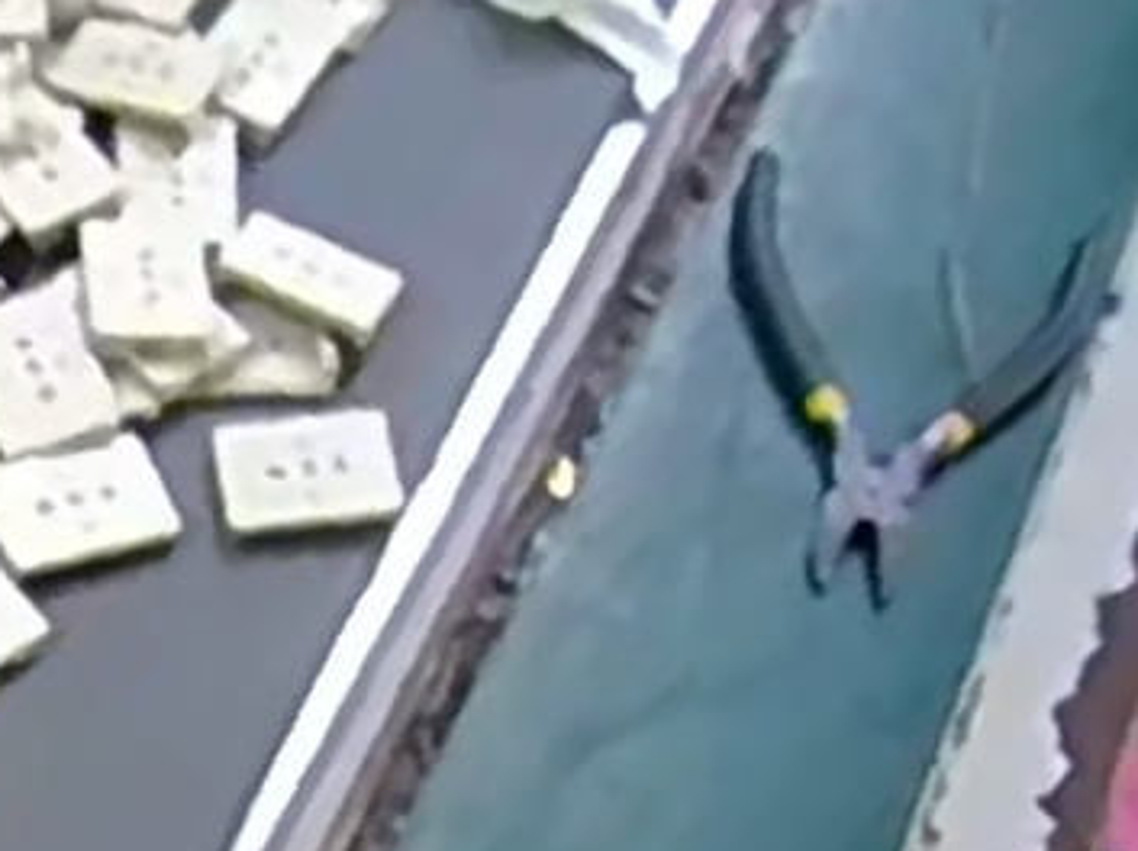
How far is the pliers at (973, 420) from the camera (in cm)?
63.2
